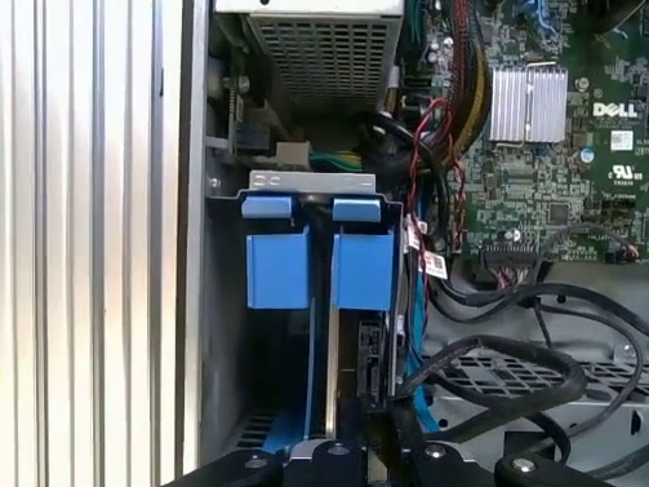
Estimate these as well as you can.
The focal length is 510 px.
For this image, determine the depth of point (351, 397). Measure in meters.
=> 0.182 m
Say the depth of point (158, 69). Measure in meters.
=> 0.339 m
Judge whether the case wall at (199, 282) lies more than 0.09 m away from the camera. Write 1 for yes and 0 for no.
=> 1
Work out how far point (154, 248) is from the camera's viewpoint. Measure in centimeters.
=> 33.9 cm
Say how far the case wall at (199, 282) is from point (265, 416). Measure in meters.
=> 0.111 m
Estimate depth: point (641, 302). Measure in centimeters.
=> 31.7 cm
